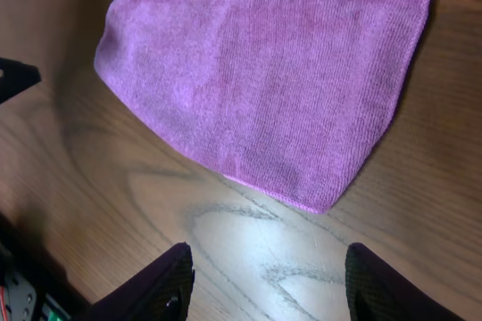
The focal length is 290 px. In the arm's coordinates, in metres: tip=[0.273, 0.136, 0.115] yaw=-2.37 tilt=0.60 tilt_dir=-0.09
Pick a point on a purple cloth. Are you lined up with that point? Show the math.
Purple cloth: pixel (260, 80)
Going straight down, the gripper lands at: (337, 209)
Error right in the picture ≈ -0.060 m
Error up in the picture ≈ 0.100 m
Picture right, in the arm's axes = (cos(yaw), sin(yaw)) = (cos(-2.37), sin(-2.37)) = (-0.717, -0.697)
Picture up, in the arm's axes = (-sin(yaw), cos(yaw)) = (0.697, -0.717)
Move = error right × picture right + error up × picture up = -0.060 × (-0.717, -0.697) + 0.100 × (0.697, -0.717) = (0.113, -0.030) m
Target = tip + move = (0.273, 0.136) + (0.113, -0.030) = (0.386, 0.106) m
Length of the move = √(0.113² + (-0.030)²) = 0.117 m
Lined up (within 0.02 m)? 0.117 ≥ 0.02, so no
